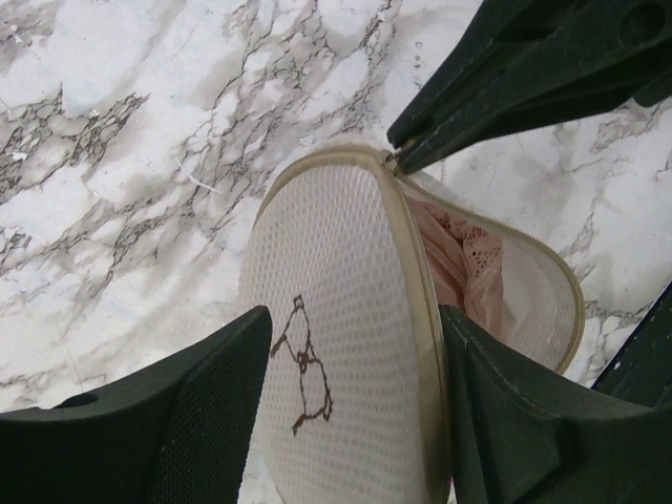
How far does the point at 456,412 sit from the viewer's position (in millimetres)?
111

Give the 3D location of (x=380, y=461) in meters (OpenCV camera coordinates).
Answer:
(0.014, 0.064, 0.137)

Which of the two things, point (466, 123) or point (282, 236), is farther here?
point (282, 236)

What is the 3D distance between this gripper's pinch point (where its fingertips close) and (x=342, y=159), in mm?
55

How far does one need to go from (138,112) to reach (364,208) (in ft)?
0.825

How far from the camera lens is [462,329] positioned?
0.115m

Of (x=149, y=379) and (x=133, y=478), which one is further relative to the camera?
(x=149, y=379)

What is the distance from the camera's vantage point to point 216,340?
0.110 meters

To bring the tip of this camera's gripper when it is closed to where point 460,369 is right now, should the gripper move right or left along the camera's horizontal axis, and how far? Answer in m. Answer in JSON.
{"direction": "right", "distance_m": 0.024}

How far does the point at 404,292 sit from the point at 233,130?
0.245m

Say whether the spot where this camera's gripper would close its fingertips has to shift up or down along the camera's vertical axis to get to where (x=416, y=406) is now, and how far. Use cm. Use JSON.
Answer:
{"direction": "down", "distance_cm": 2.2}

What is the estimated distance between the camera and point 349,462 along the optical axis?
0.503ft

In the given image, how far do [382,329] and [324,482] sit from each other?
0.237ft

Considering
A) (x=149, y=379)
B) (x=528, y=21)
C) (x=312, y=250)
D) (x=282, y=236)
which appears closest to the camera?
(x=149, y=379)

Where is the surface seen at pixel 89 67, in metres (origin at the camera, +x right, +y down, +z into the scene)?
(-0.173, -0.130, 0.336)

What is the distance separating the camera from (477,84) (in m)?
0.127

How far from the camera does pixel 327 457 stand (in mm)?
165

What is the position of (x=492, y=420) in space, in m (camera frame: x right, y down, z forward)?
(0.028, 0.030, 0.078)

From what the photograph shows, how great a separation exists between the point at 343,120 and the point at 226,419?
0.900 ft

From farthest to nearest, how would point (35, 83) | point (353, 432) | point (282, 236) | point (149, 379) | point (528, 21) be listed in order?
point (35, 83) > point (282, 236) > point (353, 432) > point (528, 21) > point (149, 379)

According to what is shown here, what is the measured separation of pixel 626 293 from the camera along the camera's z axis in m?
0.328

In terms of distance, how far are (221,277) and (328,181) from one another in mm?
169

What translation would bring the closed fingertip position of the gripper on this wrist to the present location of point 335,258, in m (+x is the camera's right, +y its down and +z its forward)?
(-0.005, -0.018, 0.011)

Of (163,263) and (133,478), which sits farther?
(163,263)

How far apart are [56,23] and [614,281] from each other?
0.452 m

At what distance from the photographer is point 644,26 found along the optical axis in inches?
3.64

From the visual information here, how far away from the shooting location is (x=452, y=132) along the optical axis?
13.4 centimetres
